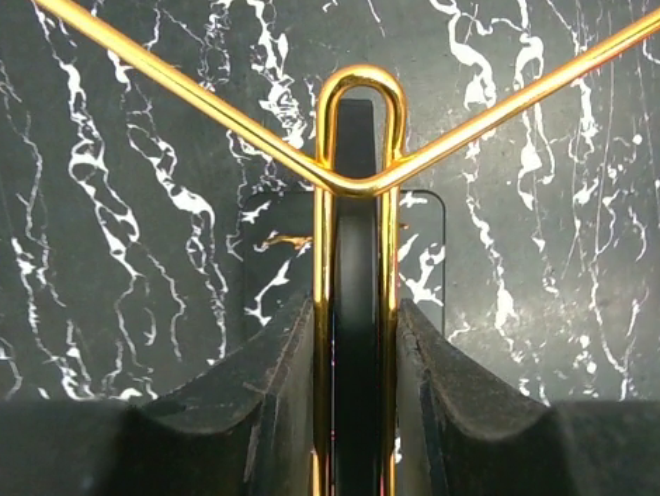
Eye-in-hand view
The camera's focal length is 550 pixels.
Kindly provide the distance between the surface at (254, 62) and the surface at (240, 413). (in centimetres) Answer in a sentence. The Euclidean distance from the surface at (254, 62) to the surface at (240, 413) measures 34.8 cm.
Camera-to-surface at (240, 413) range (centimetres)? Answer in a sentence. The range from the camera to the surface at (240, 413) is 6.9 cm.
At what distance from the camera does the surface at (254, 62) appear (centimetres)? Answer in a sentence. Looking through the camera, the surface at (254, 62) is about 38.1 cm away.
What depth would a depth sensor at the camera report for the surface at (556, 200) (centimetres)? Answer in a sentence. In camera coordinates, the surface at (556, 200) has a depth of 39.0 cm.
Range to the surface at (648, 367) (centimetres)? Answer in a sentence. The distance from the camera to the surface at (648, 367) comes out to 40.6 cm.
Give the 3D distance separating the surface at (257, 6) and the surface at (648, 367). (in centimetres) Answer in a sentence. The 3D distance between the surface at (257, 6) and the surface at (648, 367) comes to 39.0 cm.
